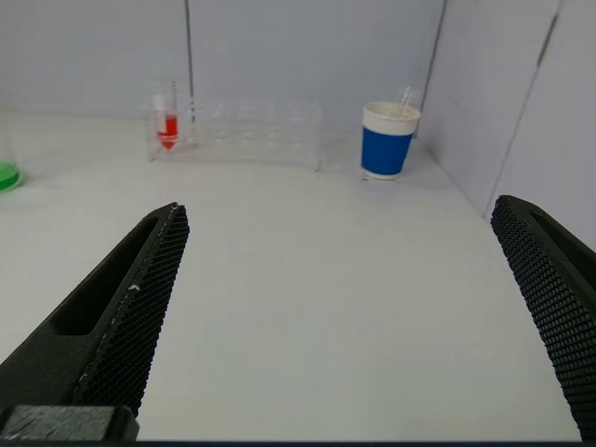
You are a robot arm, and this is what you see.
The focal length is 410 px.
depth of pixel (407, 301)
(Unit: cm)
I'd say 35.1 cm.
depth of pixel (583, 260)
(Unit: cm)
I'd say 9.2 cm.
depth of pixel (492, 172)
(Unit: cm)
I'd say 48.1 cm.
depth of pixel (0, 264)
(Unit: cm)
I'd say 35.6 cm.
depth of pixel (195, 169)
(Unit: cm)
I'd say 54.8 cm.
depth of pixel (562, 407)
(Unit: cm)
I'd say 26.7 cm.
